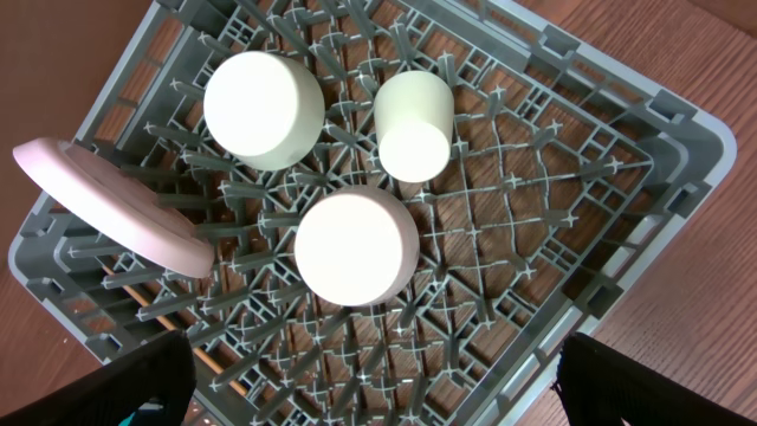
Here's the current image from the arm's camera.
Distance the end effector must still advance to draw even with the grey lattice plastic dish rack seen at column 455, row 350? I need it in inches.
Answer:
8.5 in
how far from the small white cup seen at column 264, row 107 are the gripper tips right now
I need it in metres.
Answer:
0.309 m
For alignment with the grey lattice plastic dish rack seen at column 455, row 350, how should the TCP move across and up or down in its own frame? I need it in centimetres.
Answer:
right: 7.8 cm / down: 21.1 cm
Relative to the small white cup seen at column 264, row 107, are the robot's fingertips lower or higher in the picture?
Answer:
lower
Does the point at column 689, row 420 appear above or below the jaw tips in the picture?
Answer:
below
